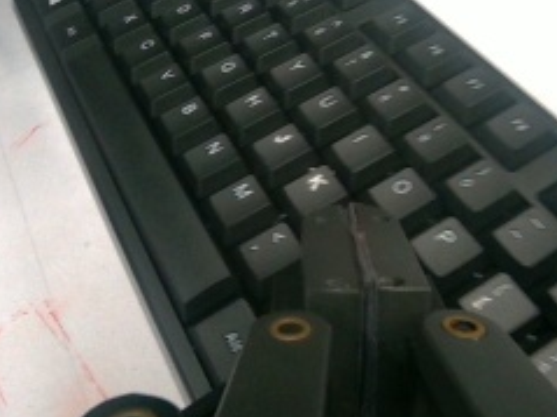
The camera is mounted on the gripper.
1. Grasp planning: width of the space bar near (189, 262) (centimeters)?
1.6 cm
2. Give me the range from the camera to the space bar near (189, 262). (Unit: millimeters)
136 mm
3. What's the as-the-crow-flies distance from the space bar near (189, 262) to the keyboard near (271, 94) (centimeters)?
6.5 cm
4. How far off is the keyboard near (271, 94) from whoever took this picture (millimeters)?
168 mm
